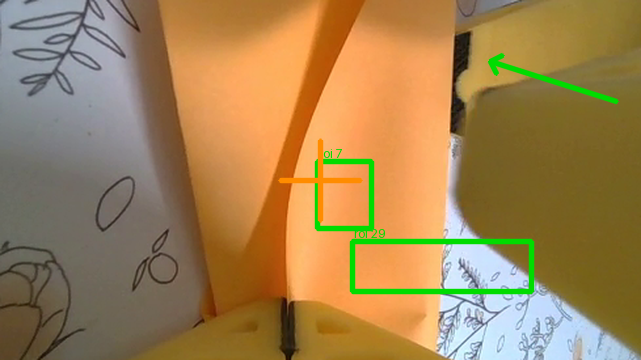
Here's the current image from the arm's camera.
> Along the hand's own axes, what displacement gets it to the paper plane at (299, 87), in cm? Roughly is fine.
0 cm to the right / 4 cm up / 2 cm forward
